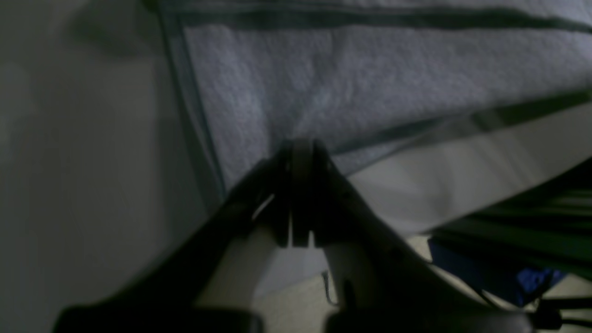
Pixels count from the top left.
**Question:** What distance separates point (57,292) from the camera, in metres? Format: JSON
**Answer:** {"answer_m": 0.111}

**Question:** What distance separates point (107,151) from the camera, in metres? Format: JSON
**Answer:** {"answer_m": 0.116}

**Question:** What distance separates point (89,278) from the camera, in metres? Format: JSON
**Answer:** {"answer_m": 0.114}

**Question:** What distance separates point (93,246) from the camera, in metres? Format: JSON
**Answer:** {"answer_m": 0.115}

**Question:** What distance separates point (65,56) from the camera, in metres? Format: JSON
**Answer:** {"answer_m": 0.113}

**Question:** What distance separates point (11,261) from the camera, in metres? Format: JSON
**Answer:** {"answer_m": 0.107}

